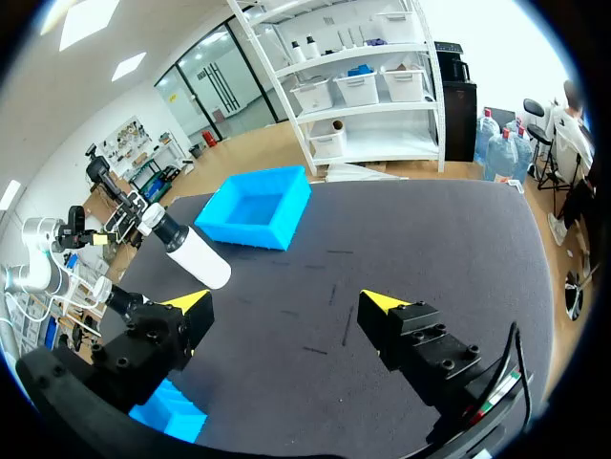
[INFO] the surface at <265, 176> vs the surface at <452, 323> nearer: The surface at <452, 323>.
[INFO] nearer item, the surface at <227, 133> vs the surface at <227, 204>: The surface at <227, 204>.
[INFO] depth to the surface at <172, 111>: 371.9 cm.
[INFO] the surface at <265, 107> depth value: 321.5 cm.
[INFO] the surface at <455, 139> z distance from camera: 103.5 cm.
